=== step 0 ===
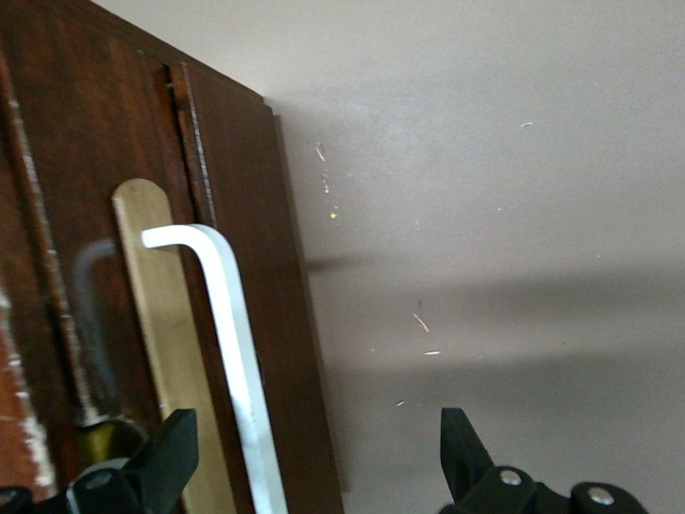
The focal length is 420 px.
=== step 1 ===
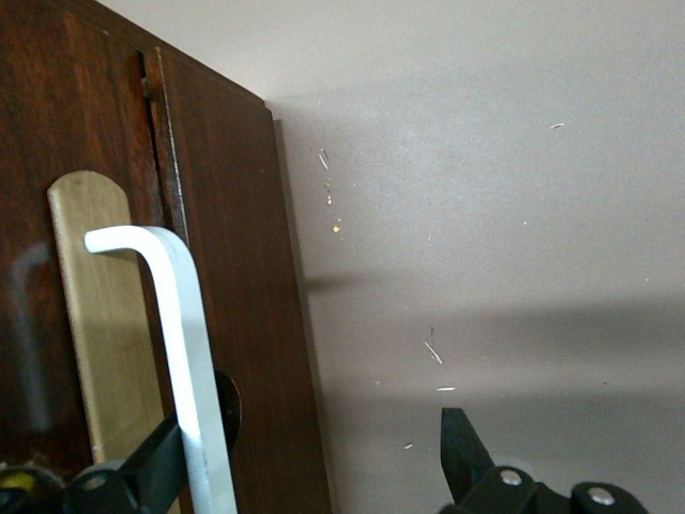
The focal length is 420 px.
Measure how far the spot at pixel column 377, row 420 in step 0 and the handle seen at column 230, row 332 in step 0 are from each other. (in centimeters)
It comes to 19.5 centimeters.
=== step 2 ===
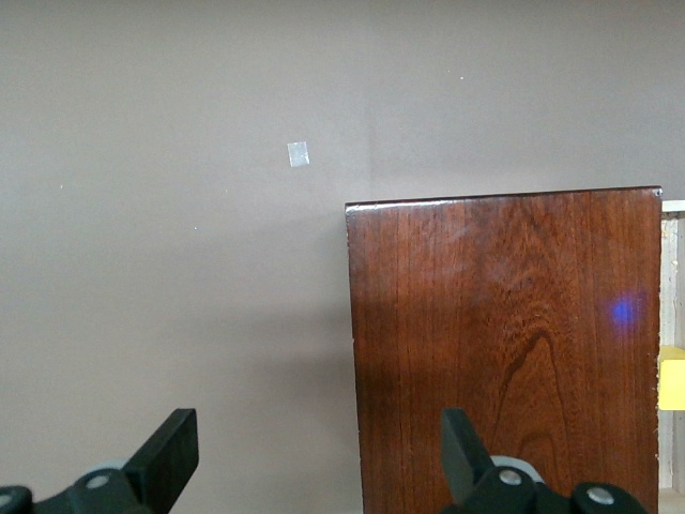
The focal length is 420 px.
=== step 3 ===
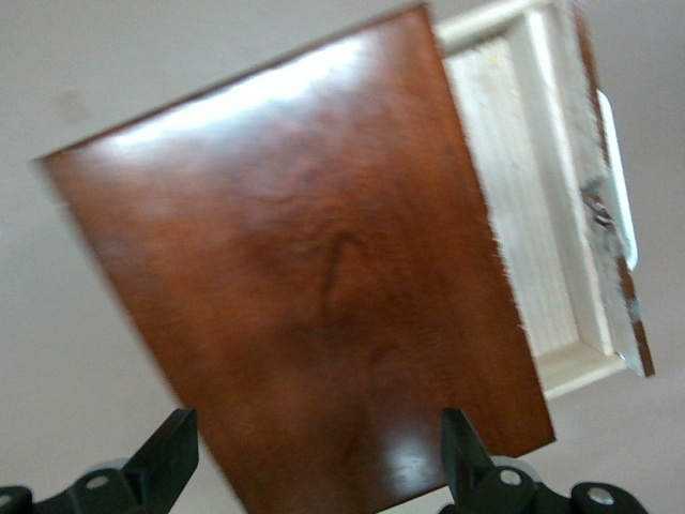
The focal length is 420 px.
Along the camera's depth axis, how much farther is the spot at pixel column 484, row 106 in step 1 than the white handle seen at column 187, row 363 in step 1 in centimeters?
Depth difference is 10.8 centimeters.
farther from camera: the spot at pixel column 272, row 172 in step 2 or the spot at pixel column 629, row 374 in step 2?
the spot at pixel column 272, row 172 in step 2
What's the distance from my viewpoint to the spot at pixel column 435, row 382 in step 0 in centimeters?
30.3 centimeters from the camera.
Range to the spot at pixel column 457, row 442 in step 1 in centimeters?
It's 12.7 centimeters away.
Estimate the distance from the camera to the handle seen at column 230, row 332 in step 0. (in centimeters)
Its depth is about 16.2 centimeters.
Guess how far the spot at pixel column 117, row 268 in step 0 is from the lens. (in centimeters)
Estimated at 15.3 centimeters.
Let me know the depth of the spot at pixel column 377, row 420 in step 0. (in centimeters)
31.8 centimeters.
